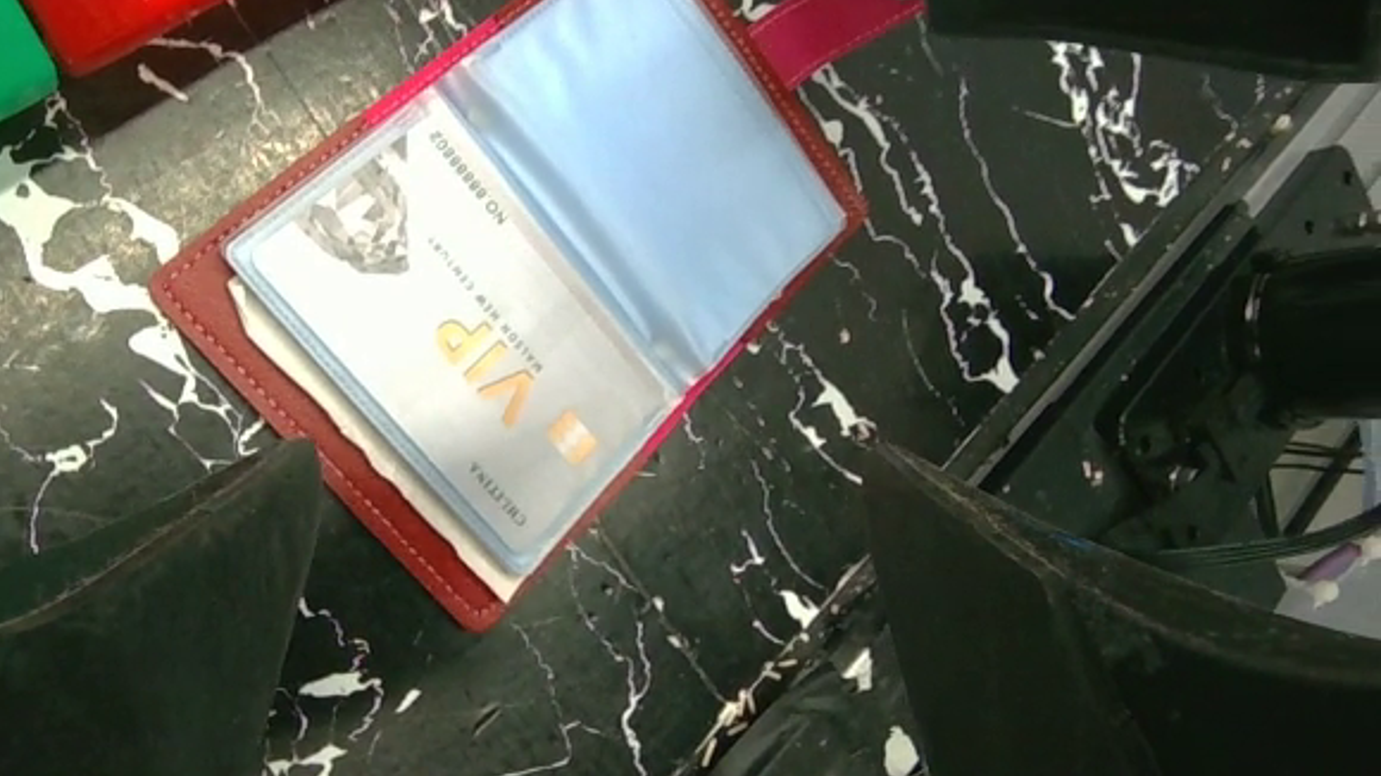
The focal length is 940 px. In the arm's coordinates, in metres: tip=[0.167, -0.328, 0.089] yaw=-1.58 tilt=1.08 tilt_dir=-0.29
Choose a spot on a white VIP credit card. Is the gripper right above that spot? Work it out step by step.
White VIP credit card: pixel (405, 265)
Spot straight below the gripper: (462, 470)
Gap right in the picture ≈ -0.014 m
Gap up in the picture ≈ 0.044 m
Picture right, in the arm's axes = (cos(yaw), sin(yaw)) = (cos(-1.58), sin(-1.58)) = (-0.009, -1.000)
Picture up, in the arm's axes = (-sin(yaw), cos(yaw)) = (1.000, -0.009)
Move = gap right * picture right + gap up * picture up = -0.014 * (-0.009, -1.000) + 0.044 * (1.000, -0.009) = (0.044, 0.014) m
New position = tip + move = (0.167, -0.328) + (0.044, 0.014) = (0.211, -0.314) m
Length of the move = sqrt(0.044^2 + 0.014^2) = 0.046 m
Lined up (within 0.02 m)? 0.046 >= 0.02, so no
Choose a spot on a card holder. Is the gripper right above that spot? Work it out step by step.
Card holder: pixel (648, 167)
Spot straight below the gripper: (462, 470)
Gap right in the picture ≈ 0.044 m
Gap up in the picture ≈ 0.074 m
Picture right, in the arm's axes = (cos(yaw), sin(yaw)) = (cos(-1.58), sin(-1.58)) = (-0.009, -1.000)
Picture up, in the arm's axes = (-sin(yaw), cos(yaw)) = (1.000, -0.009)
Move = gap right * picture right + gap up * picture up = 0.044 * (-0.009, -1.000) + 0.074 * (1.000, -0.009) = (0.074, -0.045) m
New position = tip + move = (0.167, -0.328) + (0.074, -0.045) = (0.241, -0.373) m
Length of the move = sqrt(0.074^2 + (-0.045)^2) = 0.087 m
Lined up (within 0.02 m)? 0.087 >= 0.02, so no
